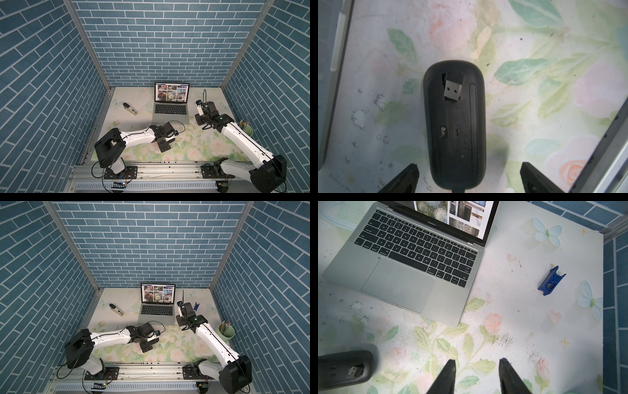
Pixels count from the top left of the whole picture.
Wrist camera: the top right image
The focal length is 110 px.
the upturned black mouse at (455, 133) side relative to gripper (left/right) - Left
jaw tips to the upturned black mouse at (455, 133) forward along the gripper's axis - 0.010 m
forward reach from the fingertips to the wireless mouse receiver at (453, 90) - 0.020 m
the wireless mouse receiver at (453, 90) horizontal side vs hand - Left
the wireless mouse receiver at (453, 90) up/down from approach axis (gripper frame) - Up by 0.057 m
